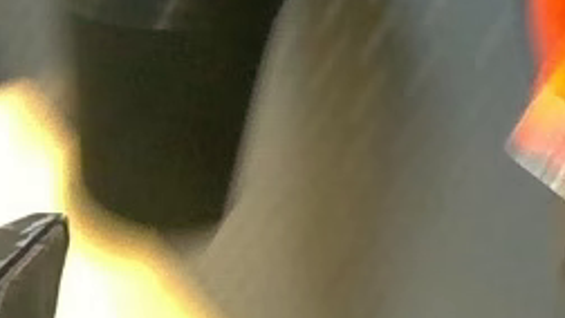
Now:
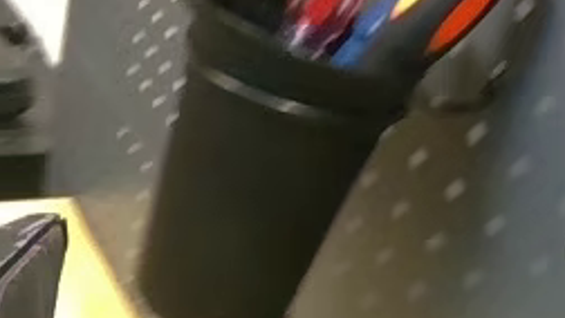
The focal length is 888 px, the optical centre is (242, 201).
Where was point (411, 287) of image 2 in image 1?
[354, 142]
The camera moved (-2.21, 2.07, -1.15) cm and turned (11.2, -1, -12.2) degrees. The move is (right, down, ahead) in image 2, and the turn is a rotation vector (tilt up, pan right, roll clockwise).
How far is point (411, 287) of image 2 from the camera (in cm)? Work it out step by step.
Same point in image 1: (354, 142)
Lens distortion: small
With the camera's turn undone = (354, 142) rotated by (-11.2, 1, 12.2) degrees = (362, 342)
Shift in y = 342 - 287 = 55 px
Pixels from centre = 342 - 201 = 141 px
Depth = (focal length · move down - pixels from centre · move ahead) / shift = (888 · 2.07 - 141 · (-1.15)) / 55 = (1838.16 - (-162.15)) / 55 = 2000.31 / 55 = 36.4 cm
